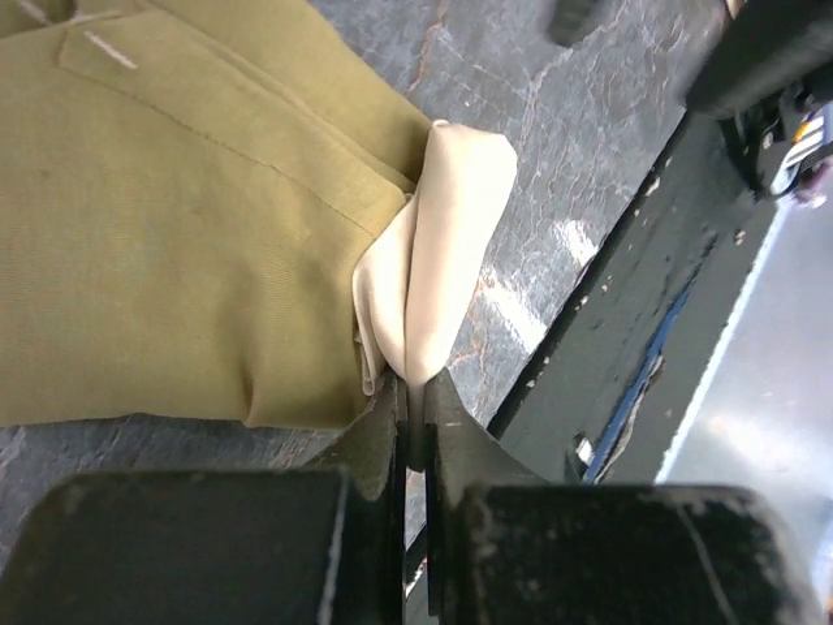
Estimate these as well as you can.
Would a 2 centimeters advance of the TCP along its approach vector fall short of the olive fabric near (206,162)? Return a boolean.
False
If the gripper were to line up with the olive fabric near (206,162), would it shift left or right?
Left
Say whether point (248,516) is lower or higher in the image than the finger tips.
Lower
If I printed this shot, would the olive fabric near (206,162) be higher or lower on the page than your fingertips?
Higher
